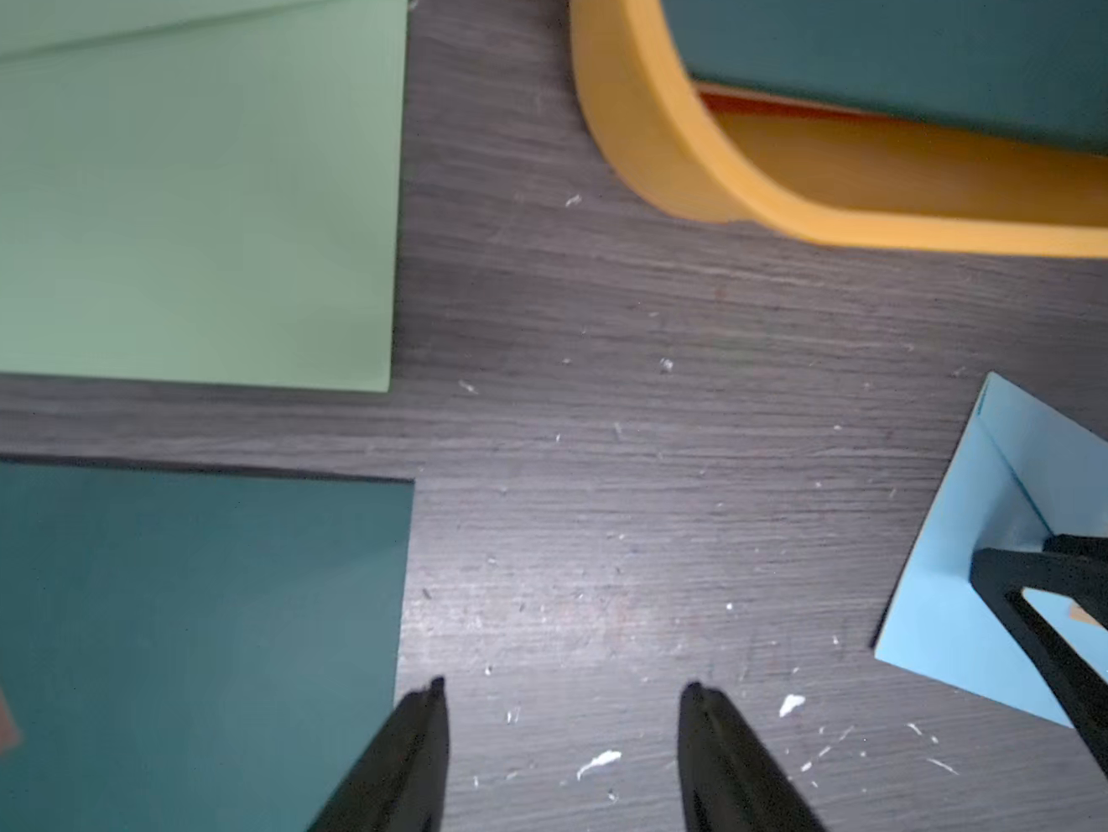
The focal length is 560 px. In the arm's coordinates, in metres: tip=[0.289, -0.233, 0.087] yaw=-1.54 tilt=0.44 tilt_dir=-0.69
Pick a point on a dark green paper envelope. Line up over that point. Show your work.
Dark green paper envelope: pixel (183, 602)
Spot straight below the gripper: (474, 557)
Gap right in the image ≈ -0.075 m
Gap up in the image ≈ -0.003 m
Image right, in the arm's axes = (cos(yaw), sin(yaw)) = (cos(-1.54), sin(-1.54)) = (0.031, -1.000)
Image up, in the arm's axes = (-sin(yaw), cos(yaw)) = (1.000, 0.031)
Move = gap right × image right + gap up × image up = -0.075 × (0.031, -1.000) + (-0.003) × (1.000, 0.031) = (-0.005, 0.075) m
Target = tip + move = (0.289, -0.233) + (-0.005, 0.075) = (0.284, -0.158) m
Length of the move = √((-0.005)² + 0.075²) = 0.075 m
Lined up to begin with (within 0.02 m)? 0.075 ≥ 0.02, so no
